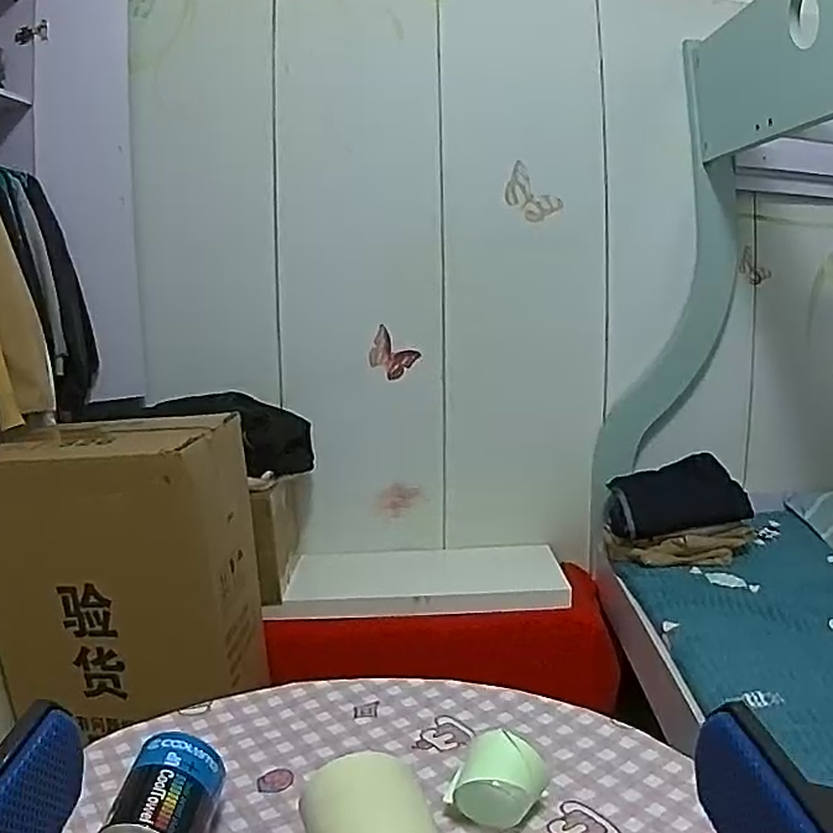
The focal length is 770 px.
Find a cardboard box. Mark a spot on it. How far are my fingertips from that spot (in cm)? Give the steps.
Where the fingertips would meet: at (388, 705), depth ≈ 12.9 cm
Cardboard box: at (276, 508), depth ≈ 165.9 cm
Forward = object depth - fingertip depth = 165.9 - 12.9 = 153.0 cm
Right of the fingertips ≈ -23.2 cm
Down from the fingertips ≈ -0.8 cm
Total distance = √(forward² + right² + down²) = √(153.0² + (-23.2)² + (-0.8)²) = 154.8 cm
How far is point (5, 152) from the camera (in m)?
1.613
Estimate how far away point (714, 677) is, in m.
1.157
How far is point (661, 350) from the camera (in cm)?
178.2
